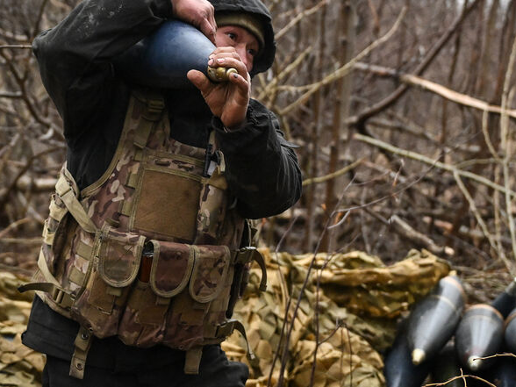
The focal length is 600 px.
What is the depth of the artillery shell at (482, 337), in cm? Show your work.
Opposite edges: (479, 303), (479, 371)
Physical size ~ 30.7 cm
Size in the image = 371 - 303 = 68 px
Distance = focal length * physical size / size in the image = 600 * 30.7 / 68 = 270.9 cm
